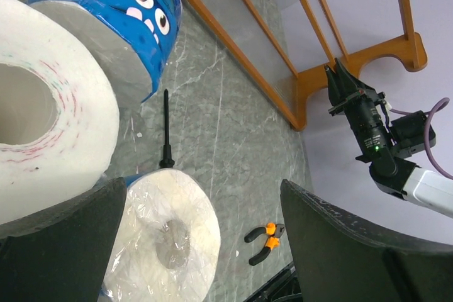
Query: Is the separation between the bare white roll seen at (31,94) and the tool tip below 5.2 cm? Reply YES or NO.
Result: NO
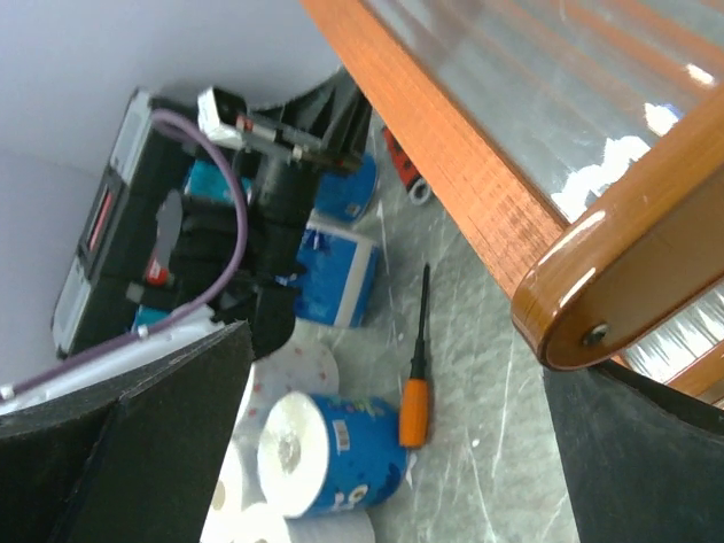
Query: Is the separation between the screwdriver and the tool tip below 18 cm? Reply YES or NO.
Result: NO
